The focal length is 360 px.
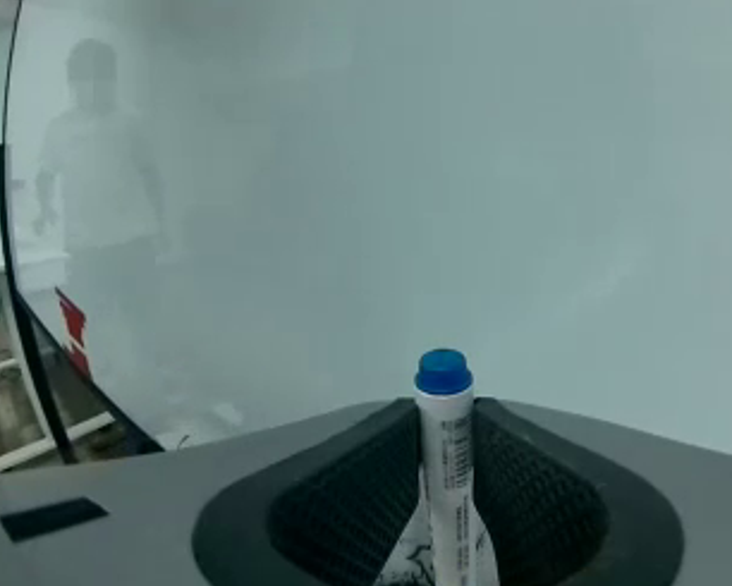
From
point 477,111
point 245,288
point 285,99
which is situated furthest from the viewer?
point 245,288

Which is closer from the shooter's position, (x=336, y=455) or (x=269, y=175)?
(x=336, y=455)

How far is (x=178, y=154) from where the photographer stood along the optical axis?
0.19 metres

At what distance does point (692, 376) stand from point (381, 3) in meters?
0.17

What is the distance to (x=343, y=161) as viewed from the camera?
0.13m

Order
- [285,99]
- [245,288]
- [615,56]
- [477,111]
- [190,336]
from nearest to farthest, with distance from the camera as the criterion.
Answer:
1. [615,56]
2. [477,111]
3. [285,99]
4. [245,288]
5. [190,336]

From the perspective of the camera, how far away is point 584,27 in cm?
7.3

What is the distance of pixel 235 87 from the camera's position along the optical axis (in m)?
0.15

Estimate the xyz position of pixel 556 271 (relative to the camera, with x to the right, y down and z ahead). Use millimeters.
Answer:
(57, -5, 100)

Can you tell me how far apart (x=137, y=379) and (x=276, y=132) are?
0.27m

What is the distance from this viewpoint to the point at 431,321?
129mm

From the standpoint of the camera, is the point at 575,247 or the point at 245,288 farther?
the point at 245,288

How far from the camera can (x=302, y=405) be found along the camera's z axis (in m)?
0.18

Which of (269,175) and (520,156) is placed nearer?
(520,156)

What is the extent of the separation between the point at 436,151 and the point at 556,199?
0.138 ft

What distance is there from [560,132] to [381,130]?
6.2 cm

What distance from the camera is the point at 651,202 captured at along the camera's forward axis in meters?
0.08

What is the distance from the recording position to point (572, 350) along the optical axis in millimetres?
104

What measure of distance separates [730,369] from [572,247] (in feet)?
0.21

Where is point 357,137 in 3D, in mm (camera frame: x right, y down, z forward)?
(-5, -56, 125)

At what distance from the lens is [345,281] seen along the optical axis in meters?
0.14

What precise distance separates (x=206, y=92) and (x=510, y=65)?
154 millimetres

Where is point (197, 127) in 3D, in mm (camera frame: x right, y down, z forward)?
(-93, -82, 178)
